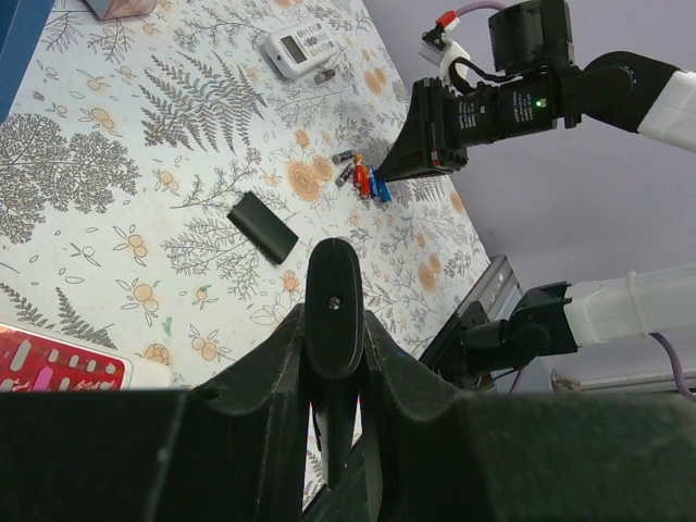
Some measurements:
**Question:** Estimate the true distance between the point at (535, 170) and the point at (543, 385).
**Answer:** Somewhere around 37.2 cm.

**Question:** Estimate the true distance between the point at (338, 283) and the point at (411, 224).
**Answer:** Somewhere around 48.7 cm.

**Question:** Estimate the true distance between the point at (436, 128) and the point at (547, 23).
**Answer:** Somewhere around 13.5 cm.

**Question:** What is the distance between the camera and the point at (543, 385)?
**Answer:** Roughly 74.1 cm from the viewpoint.

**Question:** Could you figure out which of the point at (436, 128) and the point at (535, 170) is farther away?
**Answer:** I think the point at (535, 170).

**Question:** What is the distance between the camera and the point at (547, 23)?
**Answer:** 38.6 cm or so.

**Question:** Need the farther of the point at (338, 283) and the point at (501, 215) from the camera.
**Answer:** The point at (501, 215).

